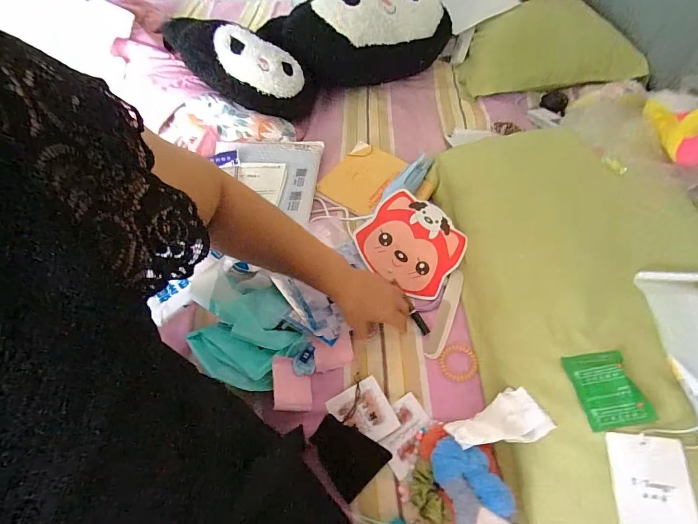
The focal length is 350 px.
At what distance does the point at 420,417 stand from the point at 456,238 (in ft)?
0.923

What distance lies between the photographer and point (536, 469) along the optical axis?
38.7cm

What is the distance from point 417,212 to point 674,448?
0.419 m

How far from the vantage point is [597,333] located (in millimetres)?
441

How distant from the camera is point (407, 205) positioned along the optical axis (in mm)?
575

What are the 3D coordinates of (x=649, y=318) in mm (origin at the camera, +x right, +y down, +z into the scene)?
(382, 72, 432)

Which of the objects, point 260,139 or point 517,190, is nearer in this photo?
point 517,190

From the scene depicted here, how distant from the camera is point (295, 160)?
2.417 ft

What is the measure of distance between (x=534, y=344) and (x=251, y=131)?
65.6 cm

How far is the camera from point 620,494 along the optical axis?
13.67 inches

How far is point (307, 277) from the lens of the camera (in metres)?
0.421

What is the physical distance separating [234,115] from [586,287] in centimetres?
71.6

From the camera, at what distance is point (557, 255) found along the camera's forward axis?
508mm

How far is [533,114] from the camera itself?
838 mm

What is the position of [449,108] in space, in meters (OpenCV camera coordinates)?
(0.258, -0.394, 0.886)

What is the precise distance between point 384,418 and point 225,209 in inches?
13.06

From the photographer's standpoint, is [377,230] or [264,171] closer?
[377,230]

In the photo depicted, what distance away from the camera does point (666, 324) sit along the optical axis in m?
0.417

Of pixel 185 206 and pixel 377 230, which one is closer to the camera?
pixel 185 206

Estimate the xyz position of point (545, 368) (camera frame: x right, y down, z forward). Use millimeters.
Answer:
(251, 136, 435)

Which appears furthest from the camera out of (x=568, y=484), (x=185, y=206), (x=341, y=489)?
(x=341, y=489)

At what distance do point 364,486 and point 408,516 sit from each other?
0.194ft

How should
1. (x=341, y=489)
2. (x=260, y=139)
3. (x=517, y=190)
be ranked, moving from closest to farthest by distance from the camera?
(x=341, y=489)
(x=517, y=190)
(x=260, y=139)
